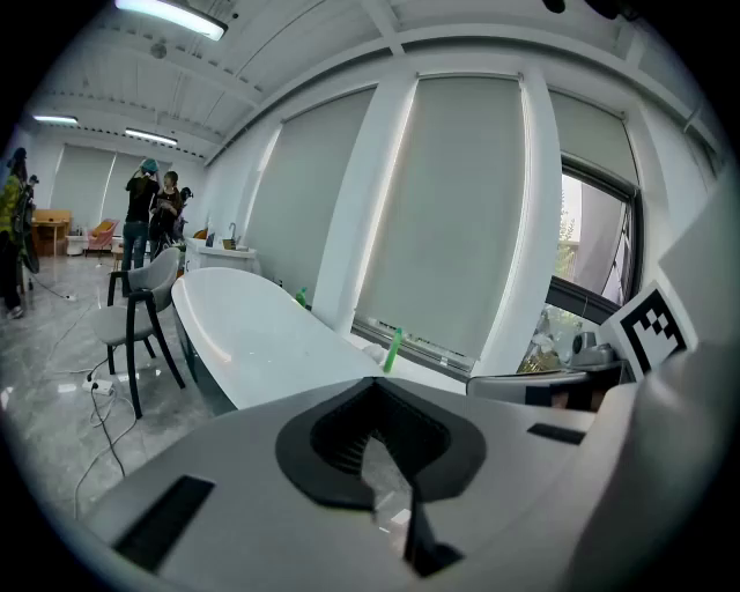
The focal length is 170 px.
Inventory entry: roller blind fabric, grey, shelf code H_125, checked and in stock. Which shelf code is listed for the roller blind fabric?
The shelf code is H_125.
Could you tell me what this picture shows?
It is a fisheye view over a gripper of a bright room with a long white table, a chair, tall windows with blinds, and a few people standing in the background.
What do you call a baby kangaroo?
A baby kangaroo is called a joey.
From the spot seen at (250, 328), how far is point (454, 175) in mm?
approximately 1540mm
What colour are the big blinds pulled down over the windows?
The blinds are grey.
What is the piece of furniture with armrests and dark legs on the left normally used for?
It is a chair, which is used for sitting on.
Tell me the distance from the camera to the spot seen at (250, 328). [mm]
approximately 1008mm
